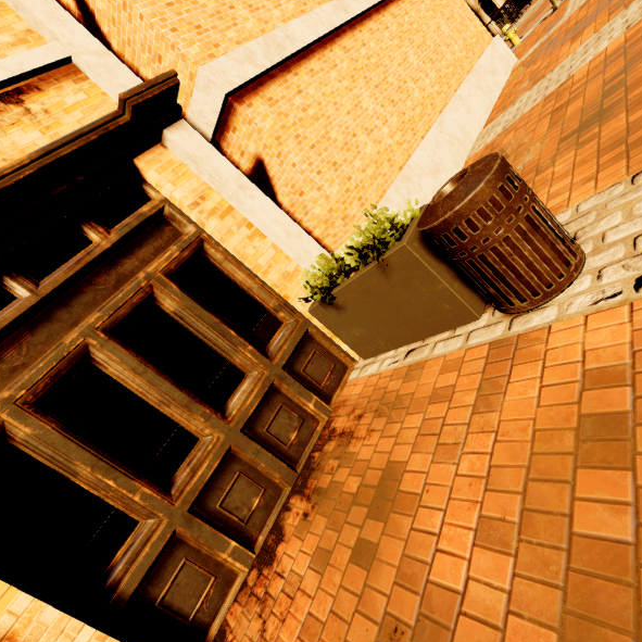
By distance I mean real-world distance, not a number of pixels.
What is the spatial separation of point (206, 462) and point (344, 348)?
6.10ft

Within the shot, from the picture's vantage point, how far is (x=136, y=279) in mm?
3141

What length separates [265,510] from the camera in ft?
10.3

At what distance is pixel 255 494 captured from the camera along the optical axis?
10.3ft

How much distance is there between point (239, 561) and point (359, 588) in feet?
4.68

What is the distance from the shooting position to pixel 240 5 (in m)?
4.83

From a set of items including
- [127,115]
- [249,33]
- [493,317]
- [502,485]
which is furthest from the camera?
[249,33]

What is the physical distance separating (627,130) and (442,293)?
218 centimetres

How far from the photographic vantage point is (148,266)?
10.7 ft

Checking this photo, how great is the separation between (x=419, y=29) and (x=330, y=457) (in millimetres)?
8848

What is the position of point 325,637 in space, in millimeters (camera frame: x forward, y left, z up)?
(1843, -23, -1683)

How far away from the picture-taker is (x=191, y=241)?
11.5 ft

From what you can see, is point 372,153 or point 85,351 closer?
point 85,351

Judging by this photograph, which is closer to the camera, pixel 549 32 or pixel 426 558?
pixel 426 558

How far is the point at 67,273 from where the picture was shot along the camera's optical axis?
2876 millimetres

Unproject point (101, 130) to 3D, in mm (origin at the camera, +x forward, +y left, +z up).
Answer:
(3069, 1942, 1682)

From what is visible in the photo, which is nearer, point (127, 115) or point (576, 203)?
point (576, 203)

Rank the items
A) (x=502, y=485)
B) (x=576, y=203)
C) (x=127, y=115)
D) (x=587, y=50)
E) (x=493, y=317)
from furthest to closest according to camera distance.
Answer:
(x=587, y=50)
(x=127, y=115)
(x=576, y=203)
(x=493, y=317)
(x=502, y=485)

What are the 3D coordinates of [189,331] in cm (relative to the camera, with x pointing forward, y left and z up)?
(338, 128, -11)

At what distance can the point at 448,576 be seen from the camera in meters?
1.55

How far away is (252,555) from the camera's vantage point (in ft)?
9.60

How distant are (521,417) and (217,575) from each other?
2641 millimetres

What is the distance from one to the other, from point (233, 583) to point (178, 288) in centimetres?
259
